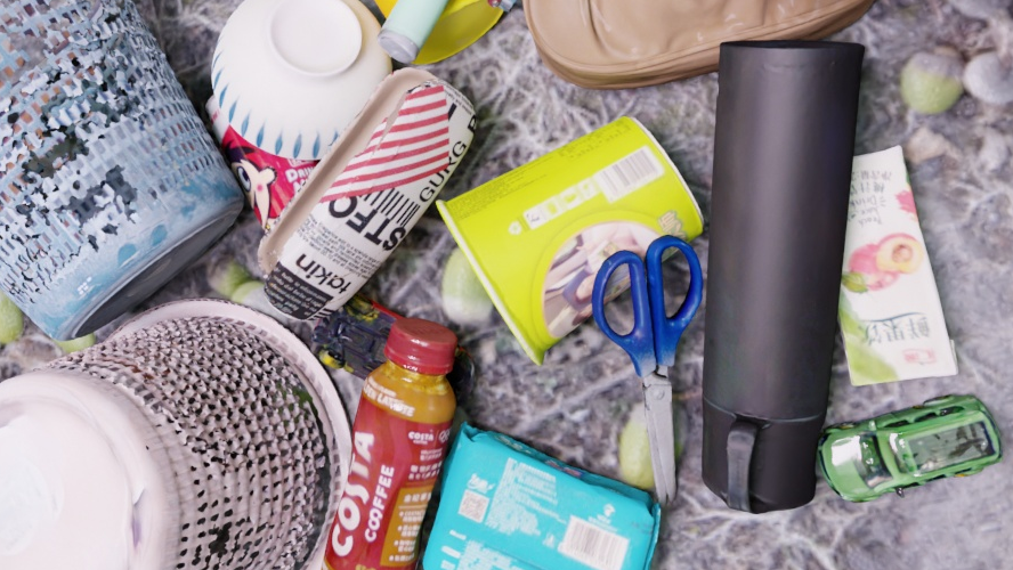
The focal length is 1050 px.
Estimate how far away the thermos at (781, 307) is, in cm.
54.0
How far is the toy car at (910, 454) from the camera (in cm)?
56.2
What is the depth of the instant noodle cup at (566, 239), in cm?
60.2
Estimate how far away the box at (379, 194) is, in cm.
61.8
